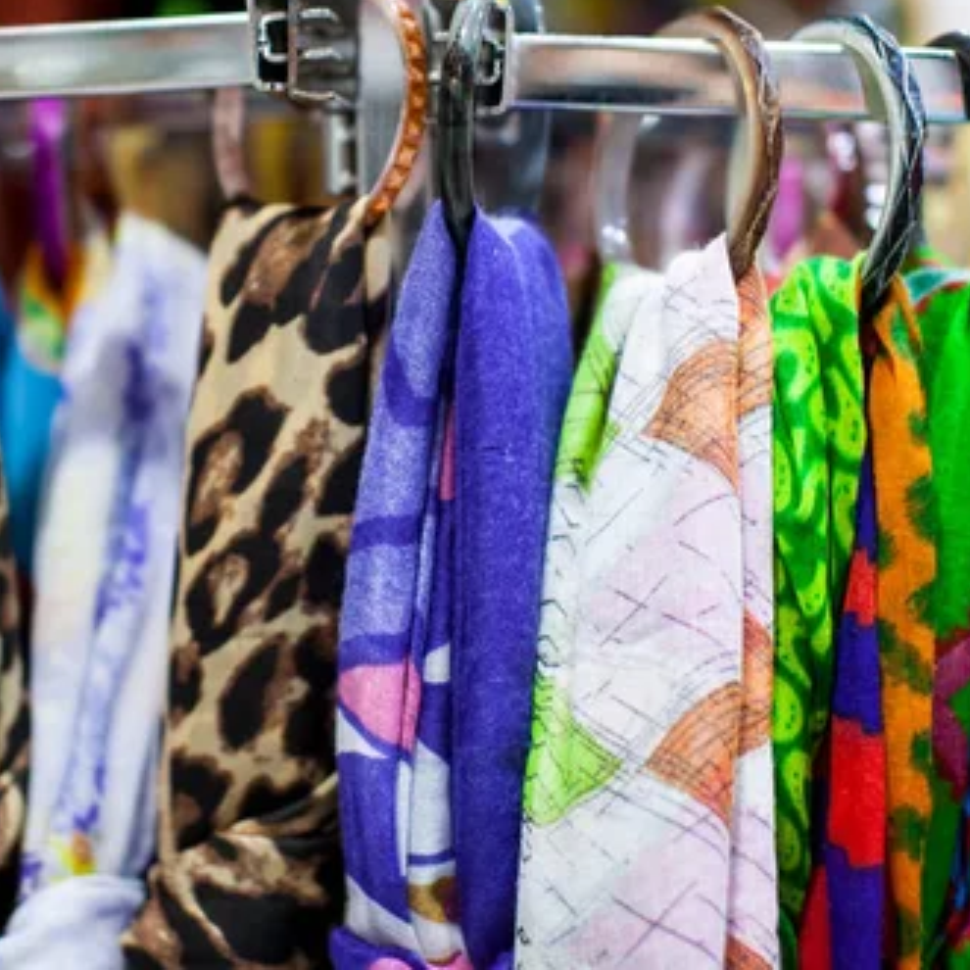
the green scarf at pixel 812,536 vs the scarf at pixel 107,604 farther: The scarf
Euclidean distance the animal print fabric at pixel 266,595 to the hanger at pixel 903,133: 10.1 inches
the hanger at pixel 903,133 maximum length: 3.7 inches
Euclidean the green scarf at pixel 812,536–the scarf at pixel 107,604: 10.2 inches
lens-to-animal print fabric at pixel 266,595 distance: 26.3 inches
